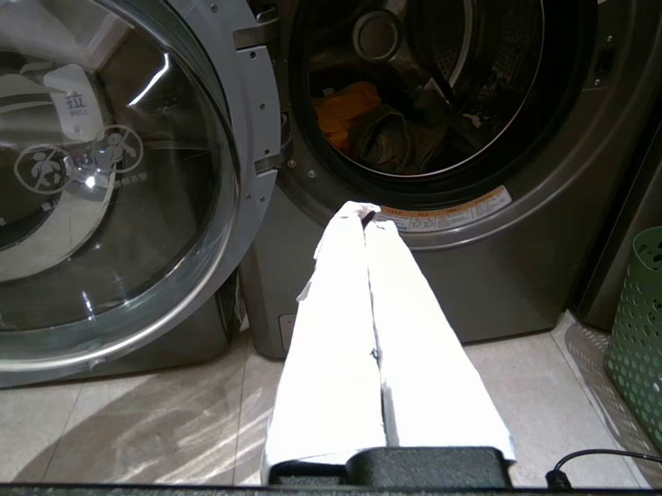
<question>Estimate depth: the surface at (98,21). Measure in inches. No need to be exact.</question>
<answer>17in</answer>
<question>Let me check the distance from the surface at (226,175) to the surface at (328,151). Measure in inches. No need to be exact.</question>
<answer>9in</answer>
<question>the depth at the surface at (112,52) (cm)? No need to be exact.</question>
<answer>45cm</answer>
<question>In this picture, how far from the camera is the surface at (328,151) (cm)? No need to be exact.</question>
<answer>73cm</answer>
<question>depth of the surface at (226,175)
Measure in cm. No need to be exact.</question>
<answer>56cm</answer>
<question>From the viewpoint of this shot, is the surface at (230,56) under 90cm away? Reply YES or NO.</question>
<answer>YES</answer>
